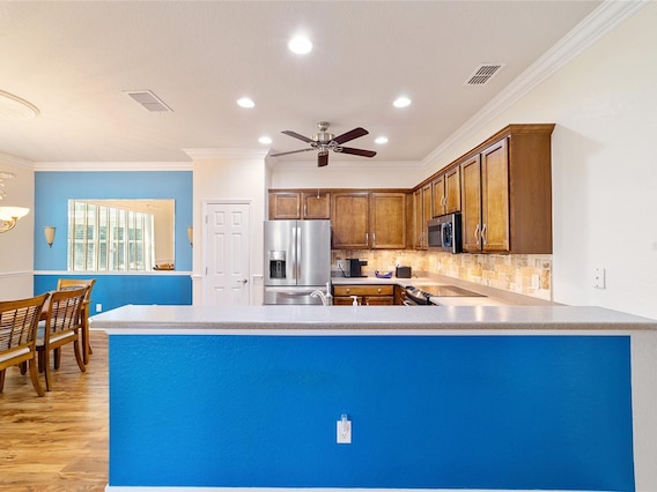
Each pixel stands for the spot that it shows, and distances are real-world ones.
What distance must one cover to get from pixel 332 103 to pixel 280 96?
0.48 meters

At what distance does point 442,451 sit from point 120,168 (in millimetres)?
5703

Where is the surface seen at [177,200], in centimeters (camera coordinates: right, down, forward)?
(-242, -73, 516)

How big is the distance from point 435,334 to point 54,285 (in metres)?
6.15

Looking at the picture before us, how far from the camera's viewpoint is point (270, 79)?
2.56 m

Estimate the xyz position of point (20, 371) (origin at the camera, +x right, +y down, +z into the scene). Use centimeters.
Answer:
(-328, 134, 341)

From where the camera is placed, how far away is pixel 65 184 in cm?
517

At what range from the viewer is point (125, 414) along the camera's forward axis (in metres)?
1.62

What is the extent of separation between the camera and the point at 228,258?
4527 millimetres

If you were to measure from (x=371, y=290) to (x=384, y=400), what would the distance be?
273 cm

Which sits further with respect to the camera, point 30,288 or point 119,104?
point 30,288

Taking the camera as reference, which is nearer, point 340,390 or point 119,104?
point 340,390

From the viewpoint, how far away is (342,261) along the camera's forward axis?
16.8 ft

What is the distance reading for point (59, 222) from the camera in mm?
5205

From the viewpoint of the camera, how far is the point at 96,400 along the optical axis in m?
2.83

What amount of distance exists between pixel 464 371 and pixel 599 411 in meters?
0.69

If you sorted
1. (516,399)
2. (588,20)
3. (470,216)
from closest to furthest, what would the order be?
(516,399) → (588,20) → (470,216)

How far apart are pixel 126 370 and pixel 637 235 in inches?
106

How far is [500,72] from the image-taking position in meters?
2.48

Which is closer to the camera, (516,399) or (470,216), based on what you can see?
(516,399)

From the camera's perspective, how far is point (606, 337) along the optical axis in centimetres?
160

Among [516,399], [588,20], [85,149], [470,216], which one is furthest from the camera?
[85,149]

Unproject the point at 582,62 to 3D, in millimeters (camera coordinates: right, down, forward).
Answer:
(1584, -1145, 2049)
